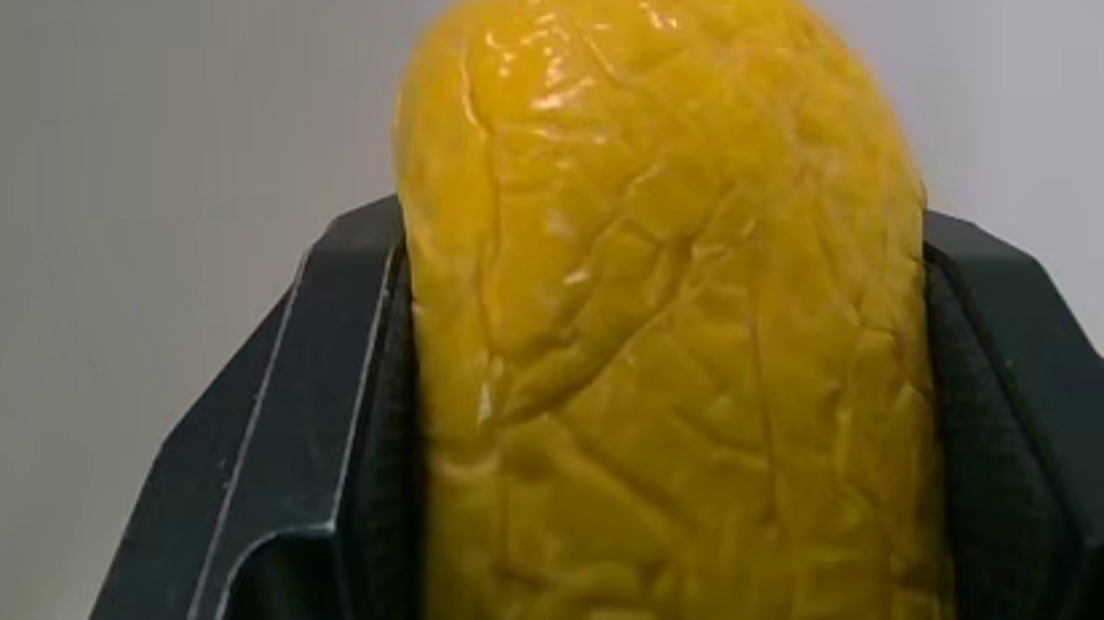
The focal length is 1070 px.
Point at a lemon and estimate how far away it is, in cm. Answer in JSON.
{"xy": [688, 570], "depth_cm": 6.2}
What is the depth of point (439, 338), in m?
0.07
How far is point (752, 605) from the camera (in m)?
0.06
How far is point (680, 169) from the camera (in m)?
0.07
